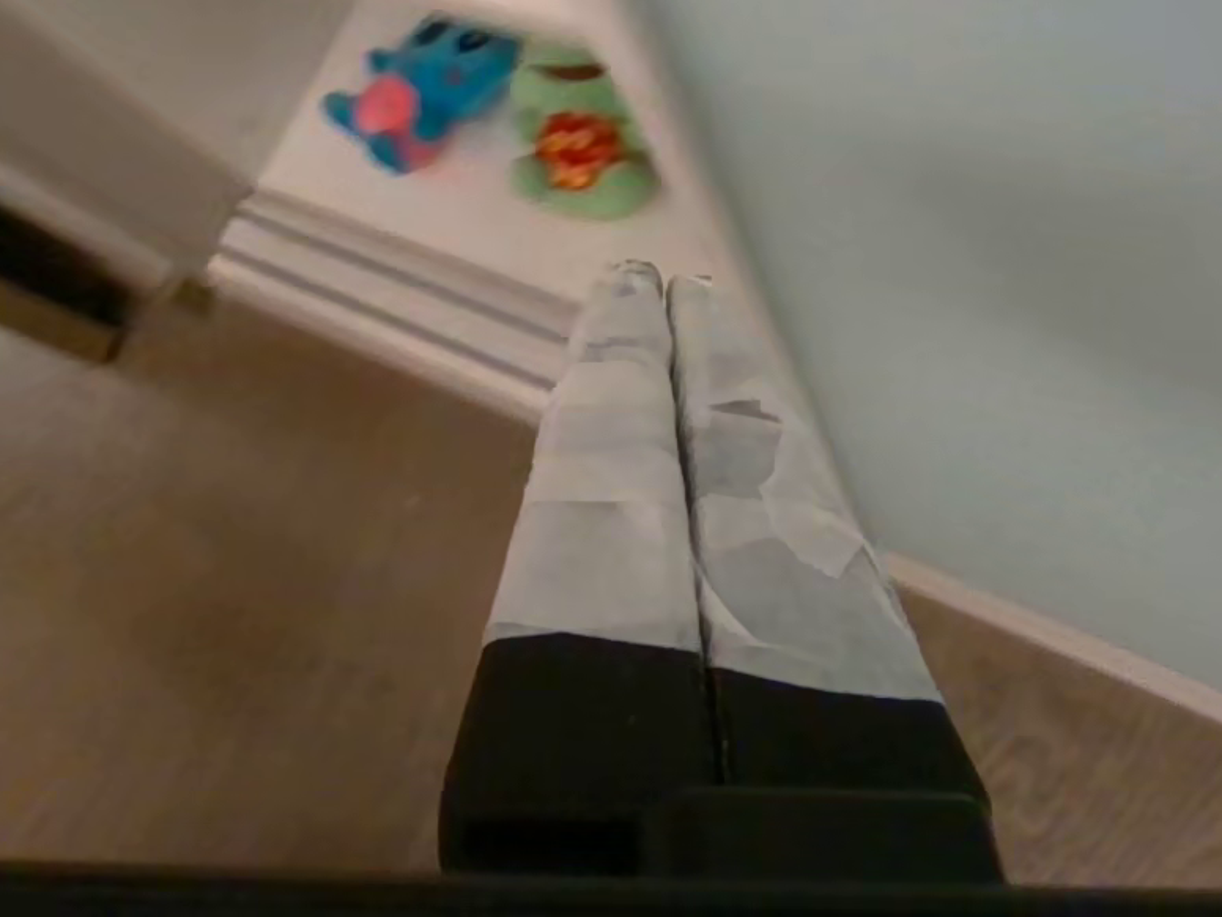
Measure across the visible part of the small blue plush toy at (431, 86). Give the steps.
Physical span ≈ 9.3 cm
Endpoints: (396, 47), (462, 121)
Span in the image = √((462 - 396)² + (121 - 47)²) = 99 px
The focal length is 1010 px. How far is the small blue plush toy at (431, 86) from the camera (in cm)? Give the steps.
Distance from the camera = focal length × physical span / span in the image = 1010 × 9.3 / 99 = 94.9 cm
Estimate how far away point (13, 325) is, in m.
1.02
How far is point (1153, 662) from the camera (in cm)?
66.0
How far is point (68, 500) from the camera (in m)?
1.09
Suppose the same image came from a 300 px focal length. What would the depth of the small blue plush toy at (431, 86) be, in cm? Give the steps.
Distance from the camera = focal length × physical span / span in the image = 300 × 9.3 / 99 = 28.2 cm
